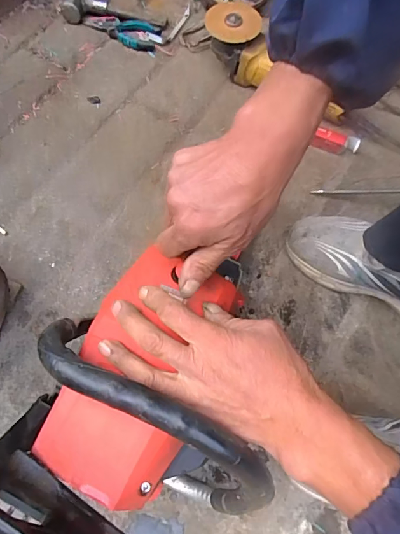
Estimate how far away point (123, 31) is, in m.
0.749
